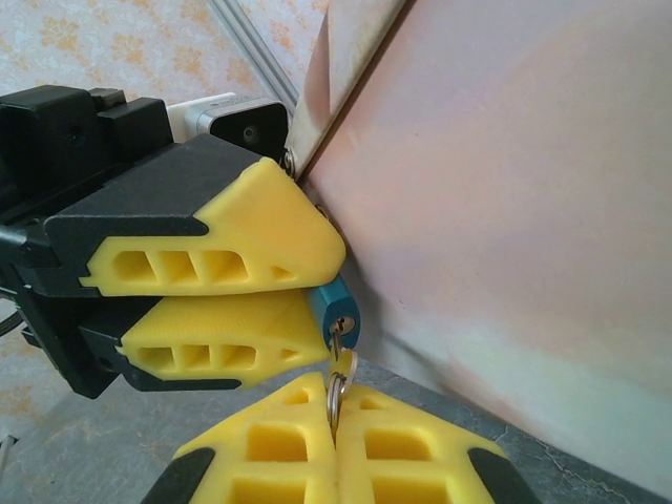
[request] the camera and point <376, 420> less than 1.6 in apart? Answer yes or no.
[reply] No
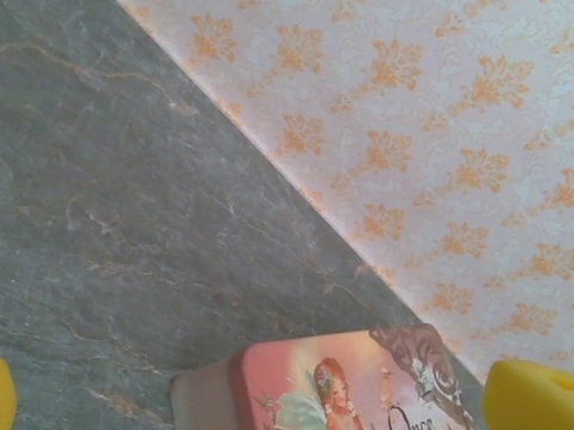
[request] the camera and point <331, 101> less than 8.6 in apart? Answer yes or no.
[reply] No
